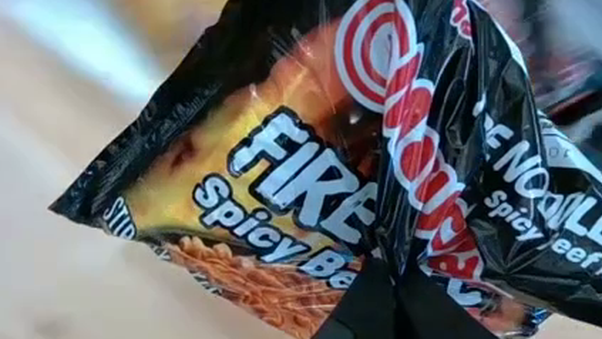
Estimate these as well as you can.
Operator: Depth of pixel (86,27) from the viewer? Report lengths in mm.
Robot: 295 millimeters.
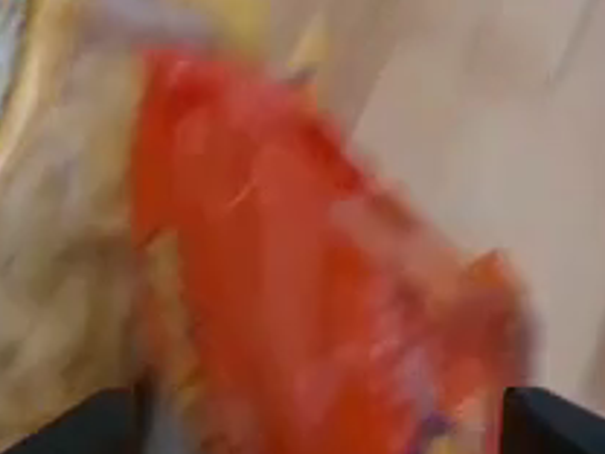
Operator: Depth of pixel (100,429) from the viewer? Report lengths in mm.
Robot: 91 millimeters.
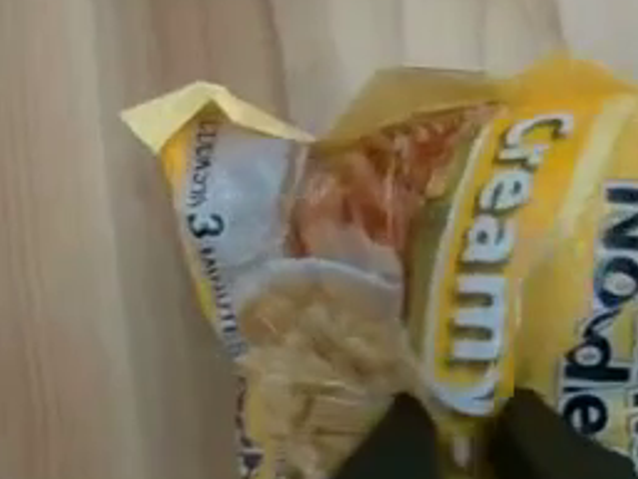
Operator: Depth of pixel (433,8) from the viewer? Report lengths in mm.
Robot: 131 millimeters.
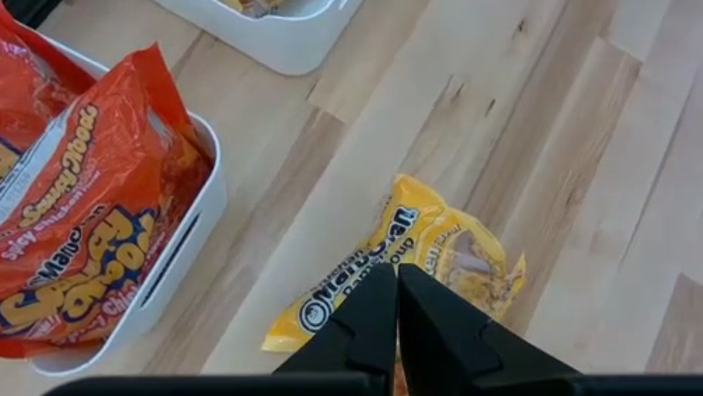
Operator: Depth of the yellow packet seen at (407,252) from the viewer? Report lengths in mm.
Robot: 281 millimeters.
